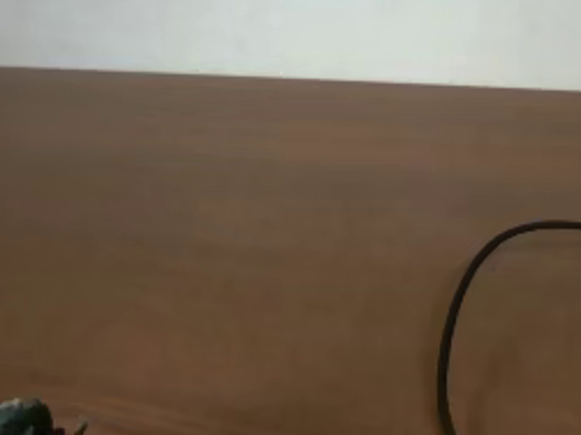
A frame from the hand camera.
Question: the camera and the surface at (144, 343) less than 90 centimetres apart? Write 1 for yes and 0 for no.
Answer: 1

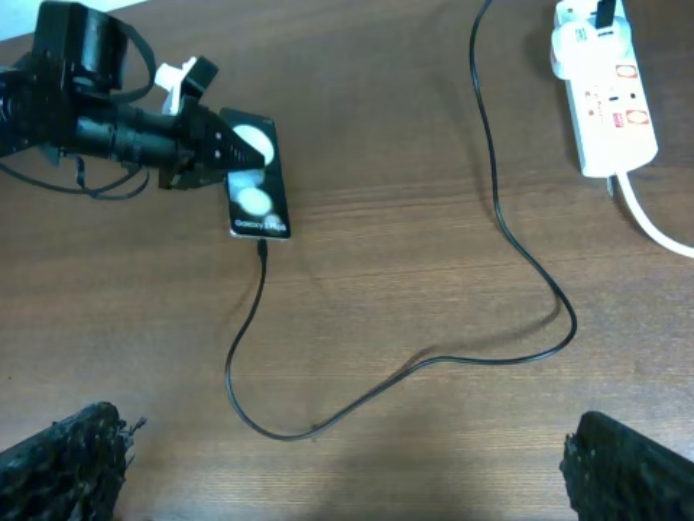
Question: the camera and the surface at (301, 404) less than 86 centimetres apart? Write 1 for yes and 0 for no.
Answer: 1

